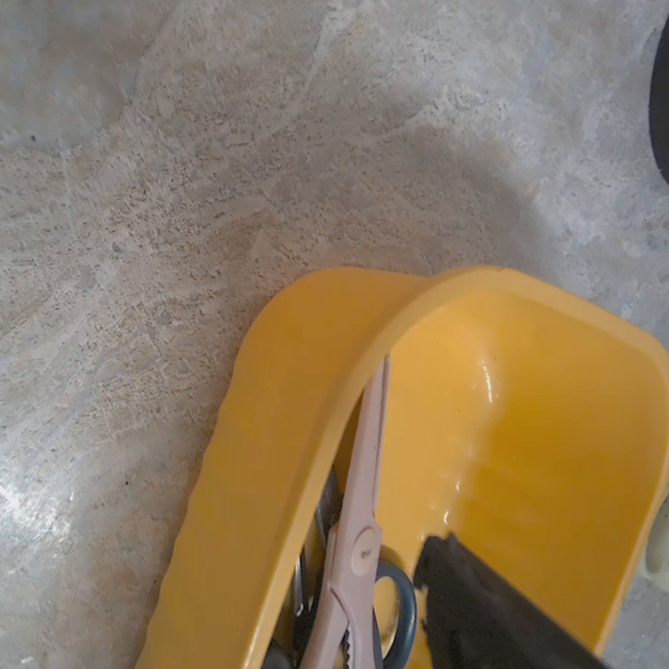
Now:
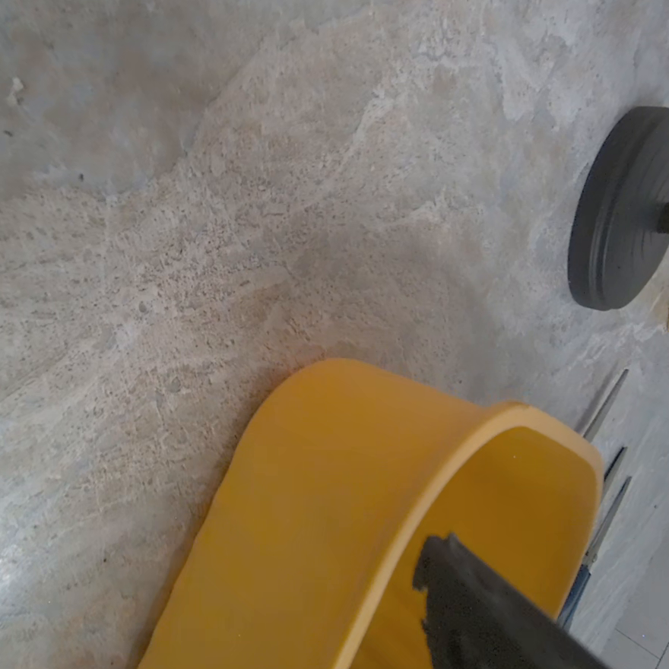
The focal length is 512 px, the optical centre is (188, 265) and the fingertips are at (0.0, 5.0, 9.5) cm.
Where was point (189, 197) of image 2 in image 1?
[142, 141]
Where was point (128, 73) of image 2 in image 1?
[58, 40]
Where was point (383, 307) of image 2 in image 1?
[393, 224]
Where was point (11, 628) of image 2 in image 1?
[48, 541]
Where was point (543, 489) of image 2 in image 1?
[591, 393]
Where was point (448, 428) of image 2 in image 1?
[397, 299]
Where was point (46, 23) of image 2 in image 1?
out of view
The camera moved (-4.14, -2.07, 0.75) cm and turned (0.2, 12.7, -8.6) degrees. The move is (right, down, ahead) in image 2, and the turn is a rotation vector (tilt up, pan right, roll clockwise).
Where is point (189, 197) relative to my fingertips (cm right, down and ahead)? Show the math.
In image 1: (142, 141)
Lens distortion: small
With the camera's turn undone = (142, 141) rotated by (-0.2, -12.7, 8.6) degrees = (44, 123)
Parallax in x = 44 − 189 = -145 px
Pixels from centre = 44 − 188 = -144 px
Depth = (focal length × move right − pixels from centre × move ahead) / parallax = (512 × (-4.14) − (-144) × 0.75) / (-145) = (-2119.68 − (-108)) / (-145) = -2011.68 / (-145) = 13.9 cm
Right of the camera = (x − centre x) × depth / focal length = (189 − 188) × 13.9 / 512 = 0.0 cm
Down from the camera = (y − centre y) × depth / focal length = (197 − 265) × 13.9 / 512 = -1.8 cm
Offset = (right, down, depth) − fingertips = (0.0, -1.8, 13.9) − (0.0, 5.0, 9.5) = (0.0, -6.8, 4.4) cm
Between the fingers? no
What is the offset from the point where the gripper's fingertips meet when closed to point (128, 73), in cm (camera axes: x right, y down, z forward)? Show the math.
In image 1: (58, 40)
Lens distortion: small
With the camera's turn undone = (58, 40) rotated by (-0.2, -12.7, 8.6) degrees = (-32, -3)
Parallax in x = -32 − 128 = -160 px
Pixels from centre = -32 − 188 = -220 px
Depth = (focal length × move right − pixels from centre × move ahead) / parallax = (512 × (-4.14) − (-220) × 0.75) / (-160) = (-2119.68 − (-165)) / (-160) = -1954.68 / (-160) = 12.2 cm
Right of the camera ≈ -1.4 cm
Down from the camera ≈ -4.3 cm
Offset = (right, down, depth) − fingertips = (-1.4, -4.3, 12.2) − (0.0, 5.0, 9.5) = (-1.4, -9.3, 2.7) cm
Between the fingers? no
